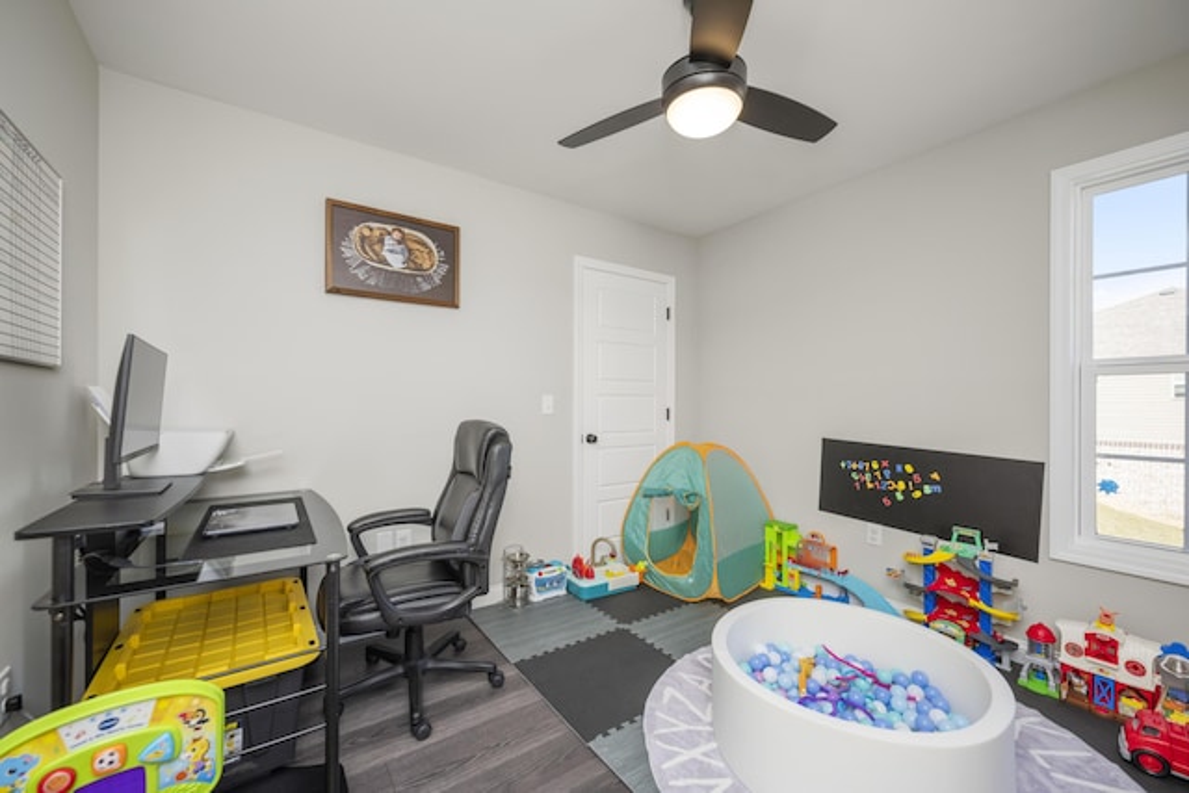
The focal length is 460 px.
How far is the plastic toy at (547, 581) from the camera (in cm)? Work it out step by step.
Edges: (540, 561), (540, 602)
Real size ≈ 24.9 cm
Apparent size = 602 − 561 = 41 px
Distance = focal length × real size ÷ apparent size = 460 × 24.9 ÷ 41 = 279.4 cm
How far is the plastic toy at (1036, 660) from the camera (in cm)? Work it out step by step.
Edges: (1048, 625), (1036, 694)
Real size ≈ 30.1 cm
Apparent size = √((1048 − 1036)² + (694 − 625)²) = 70 px
Distance = focal length × real size ÷ apparent size = 460 × 30.1 ÷ 70 = 197.8 cm
